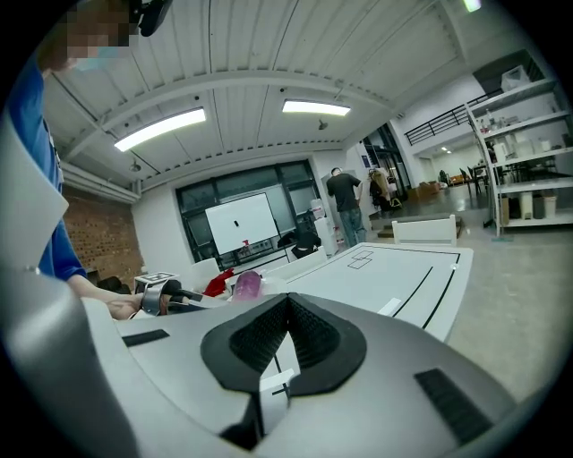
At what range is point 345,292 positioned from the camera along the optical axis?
400 mm

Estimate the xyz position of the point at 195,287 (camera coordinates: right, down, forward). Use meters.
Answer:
(-1.431, 0.884, 1.713)

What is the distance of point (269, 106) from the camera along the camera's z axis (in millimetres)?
1665

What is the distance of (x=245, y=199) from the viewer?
95.11 inches

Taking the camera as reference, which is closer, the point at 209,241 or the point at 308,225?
the point at 209,241

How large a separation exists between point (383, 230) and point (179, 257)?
465.7 cm

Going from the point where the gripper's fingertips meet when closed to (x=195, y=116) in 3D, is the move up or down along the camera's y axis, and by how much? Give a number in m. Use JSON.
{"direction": "up", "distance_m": 1.327}

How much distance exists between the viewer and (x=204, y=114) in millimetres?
1114

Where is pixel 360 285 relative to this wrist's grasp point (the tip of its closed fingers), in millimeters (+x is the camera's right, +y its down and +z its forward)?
(238, 133, 292)

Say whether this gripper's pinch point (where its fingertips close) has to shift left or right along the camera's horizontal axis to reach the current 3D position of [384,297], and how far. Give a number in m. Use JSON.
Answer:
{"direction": "right", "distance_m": 0.262}

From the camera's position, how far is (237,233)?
2.35 m

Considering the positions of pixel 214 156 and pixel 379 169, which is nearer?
pixel 214 156

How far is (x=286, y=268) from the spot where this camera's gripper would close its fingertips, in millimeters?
569

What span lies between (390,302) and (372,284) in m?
0.11

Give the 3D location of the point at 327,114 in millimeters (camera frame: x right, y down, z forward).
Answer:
(739, -2294, 2185)

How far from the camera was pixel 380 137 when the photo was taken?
4.45m

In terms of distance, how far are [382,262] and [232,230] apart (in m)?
2.32

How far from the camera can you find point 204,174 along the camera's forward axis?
2.56 metres

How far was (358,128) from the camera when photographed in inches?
111.11

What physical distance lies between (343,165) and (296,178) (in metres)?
1.46

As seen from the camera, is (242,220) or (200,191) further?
(200,191)

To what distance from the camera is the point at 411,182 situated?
4.36 metres

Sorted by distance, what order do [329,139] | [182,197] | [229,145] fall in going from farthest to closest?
1. [329,139]
2. [182,197]
3. [229,145]

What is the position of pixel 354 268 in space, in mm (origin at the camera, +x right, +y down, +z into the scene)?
(264, 164, 519)

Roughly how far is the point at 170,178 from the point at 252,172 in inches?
74.93

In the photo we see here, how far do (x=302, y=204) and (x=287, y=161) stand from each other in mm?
1227

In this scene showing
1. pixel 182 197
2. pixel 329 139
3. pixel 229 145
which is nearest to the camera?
pixel 229 145
